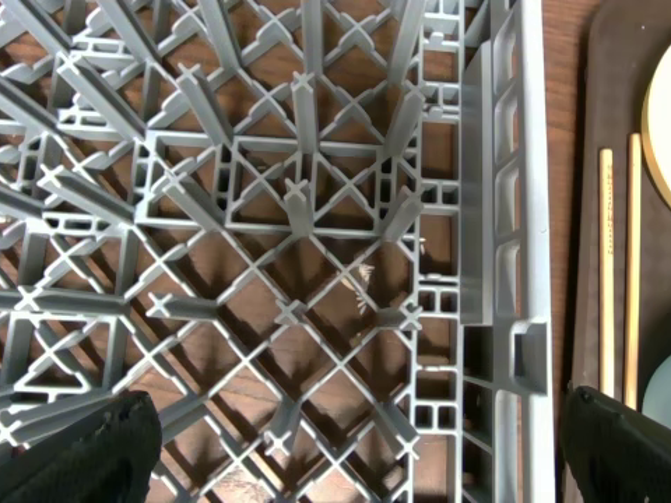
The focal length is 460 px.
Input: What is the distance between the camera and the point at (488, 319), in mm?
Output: The camera sees the point at (488, 319) at a depth of 233 millimetres.
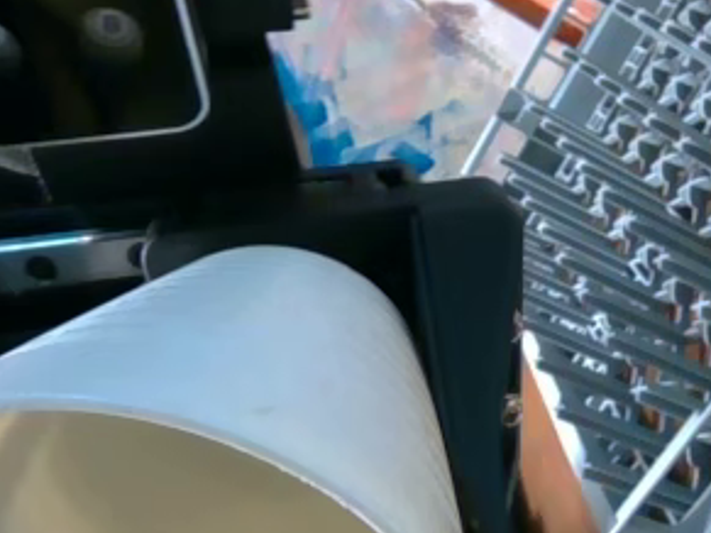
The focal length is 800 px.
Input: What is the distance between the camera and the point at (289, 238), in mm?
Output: The camera sees the point at (289, 238) at a depth of 155 millimetres.
